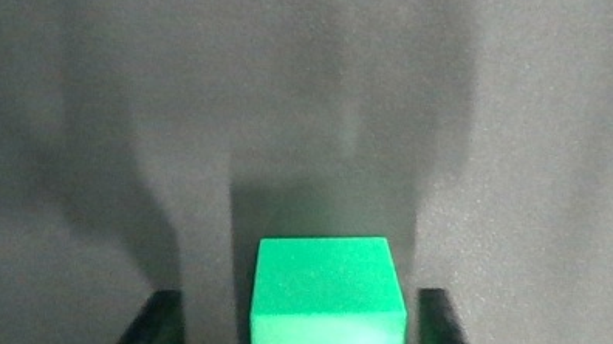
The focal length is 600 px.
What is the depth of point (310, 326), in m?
0.132
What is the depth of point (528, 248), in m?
0.174
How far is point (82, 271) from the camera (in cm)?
16.6
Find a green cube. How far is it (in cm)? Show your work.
Pixel: (328, 312)
Opposite edges: (251, 337), (404, 337)
Size in pixels = 404 - 251 = 153 px
Actual size ≈ 3.4 cm
Distance from the camera = focal length · actual size / size in pixels = 600 · 3.4 / 153 = 13.3 cm
